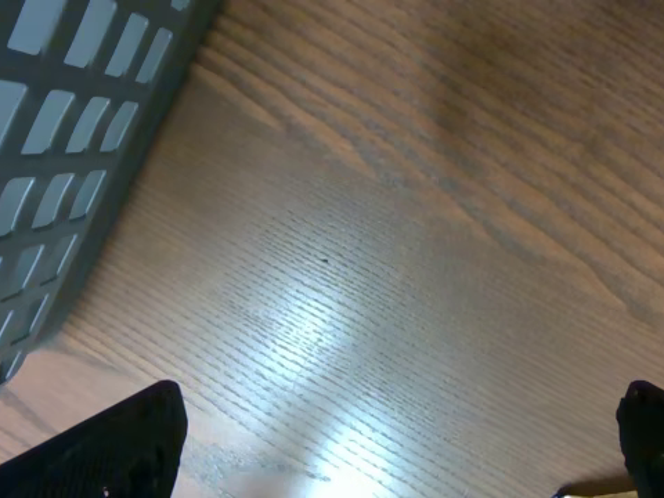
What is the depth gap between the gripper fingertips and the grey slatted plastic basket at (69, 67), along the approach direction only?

9.4 centimetres.

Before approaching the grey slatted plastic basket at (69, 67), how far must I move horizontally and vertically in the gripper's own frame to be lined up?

Left: 11.2 centimetres, up: 6.2 centimetres.

